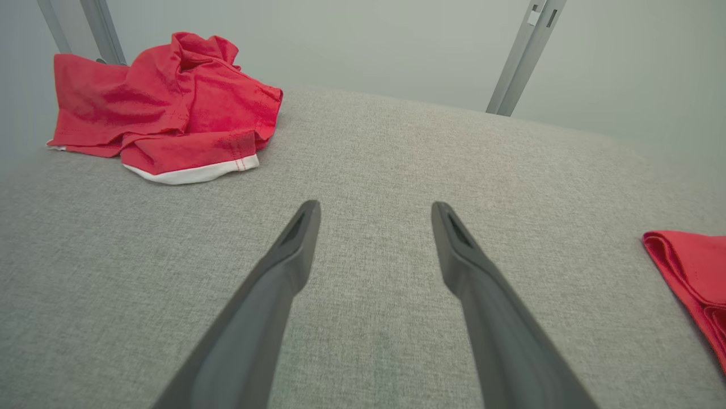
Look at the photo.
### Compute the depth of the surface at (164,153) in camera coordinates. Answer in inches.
Looks like 8.3 in.

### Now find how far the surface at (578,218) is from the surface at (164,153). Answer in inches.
Somewhere around 13.8 in.

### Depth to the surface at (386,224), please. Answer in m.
That's 0.209 m.

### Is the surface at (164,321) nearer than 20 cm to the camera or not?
yep

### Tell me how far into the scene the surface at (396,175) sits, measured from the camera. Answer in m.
Close to 0.253 m.

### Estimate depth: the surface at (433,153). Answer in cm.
The camera is 28.7 cm from the surface at (433,153).

